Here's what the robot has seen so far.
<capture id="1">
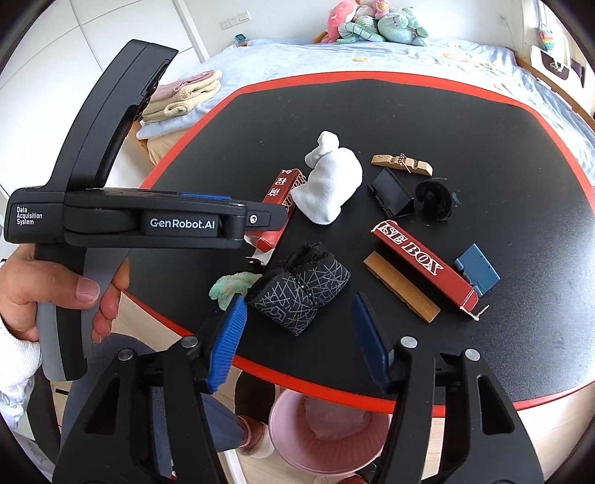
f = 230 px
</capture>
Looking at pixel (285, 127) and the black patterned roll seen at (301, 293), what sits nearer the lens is the black patterned roll seen at (301, 293).
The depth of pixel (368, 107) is 268mm.
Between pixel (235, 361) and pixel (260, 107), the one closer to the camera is pixel (235, 361).
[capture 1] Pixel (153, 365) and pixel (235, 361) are 78mm apart.
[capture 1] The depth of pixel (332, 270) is 123mm.
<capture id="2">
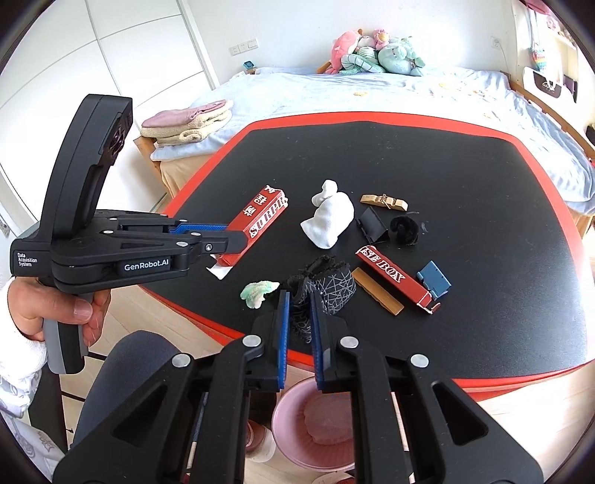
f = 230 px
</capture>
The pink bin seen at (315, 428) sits 442mm from the camera.
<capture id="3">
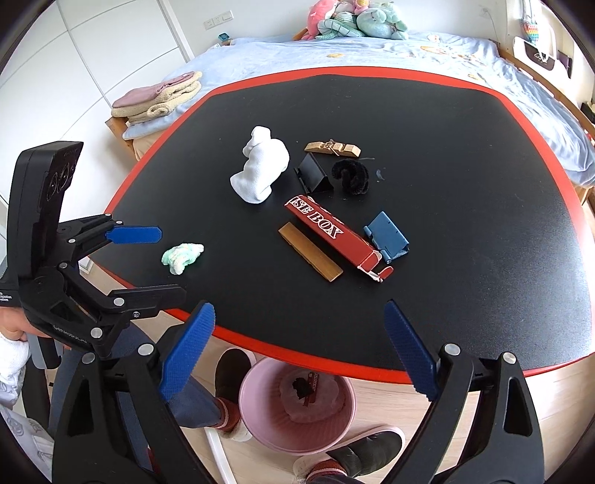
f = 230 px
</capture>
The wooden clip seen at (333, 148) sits 216mm from the camera.
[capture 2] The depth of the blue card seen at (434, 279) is 181mm.
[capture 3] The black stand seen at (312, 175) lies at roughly 197mm from the camera.
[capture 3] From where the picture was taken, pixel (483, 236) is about 138mm away.
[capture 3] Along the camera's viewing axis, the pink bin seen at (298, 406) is 458mm out.
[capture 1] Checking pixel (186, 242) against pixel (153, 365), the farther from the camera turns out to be pixel (186, 242).
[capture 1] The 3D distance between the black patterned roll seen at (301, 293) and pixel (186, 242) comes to 65mm.
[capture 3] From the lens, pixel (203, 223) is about 212mm away.
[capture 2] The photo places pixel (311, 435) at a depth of 422mm.
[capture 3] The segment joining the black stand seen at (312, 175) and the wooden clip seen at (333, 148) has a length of 46mm.
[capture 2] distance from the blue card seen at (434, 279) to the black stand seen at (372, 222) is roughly 91mm
